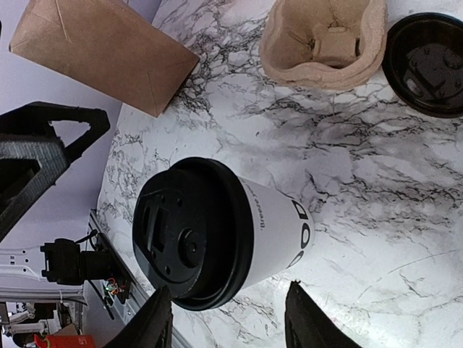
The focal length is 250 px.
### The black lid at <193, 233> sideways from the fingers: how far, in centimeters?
1.6 centimeters to the left

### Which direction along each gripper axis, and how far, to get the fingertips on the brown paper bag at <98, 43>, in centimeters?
16.7 centimeters to the left / 12.2 centimeters up / 25.6 centimeters forward

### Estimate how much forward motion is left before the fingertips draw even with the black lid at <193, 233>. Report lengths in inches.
1.2 inches

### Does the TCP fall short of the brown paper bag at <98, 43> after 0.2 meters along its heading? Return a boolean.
true

